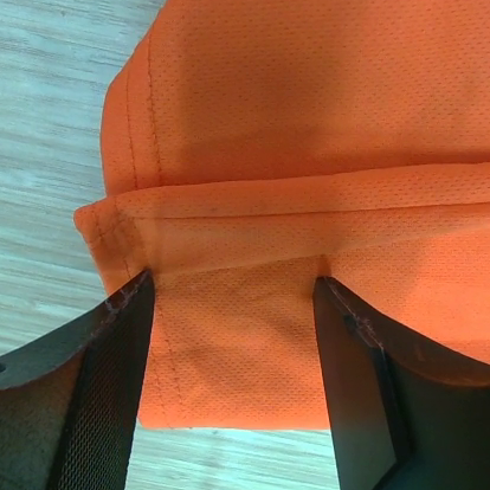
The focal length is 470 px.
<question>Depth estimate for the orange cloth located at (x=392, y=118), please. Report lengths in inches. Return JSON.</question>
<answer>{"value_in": 5.0}</answer>
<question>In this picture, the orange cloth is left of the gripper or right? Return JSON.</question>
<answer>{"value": "right"}</answer>
